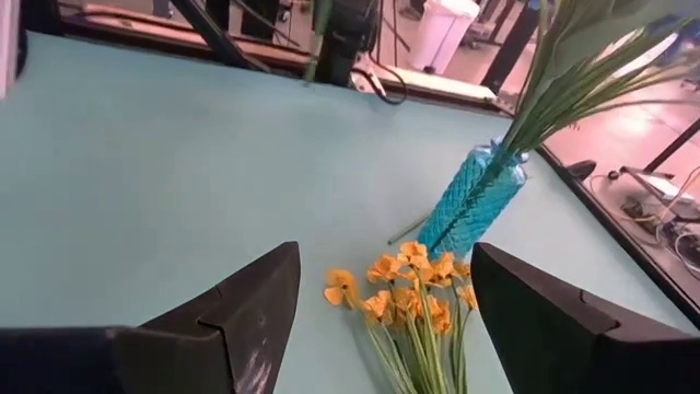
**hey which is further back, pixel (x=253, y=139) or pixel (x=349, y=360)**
Pixel (x=253, y=139).

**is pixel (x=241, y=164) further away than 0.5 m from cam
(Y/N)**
N.

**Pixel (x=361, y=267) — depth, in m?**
0.330 m.

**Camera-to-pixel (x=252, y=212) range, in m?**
0.337 m.

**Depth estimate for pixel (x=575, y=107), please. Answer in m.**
0.261 m.

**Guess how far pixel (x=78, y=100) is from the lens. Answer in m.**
0.367 m.

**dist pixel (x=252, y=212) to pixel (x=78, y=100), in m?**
0.227 m.

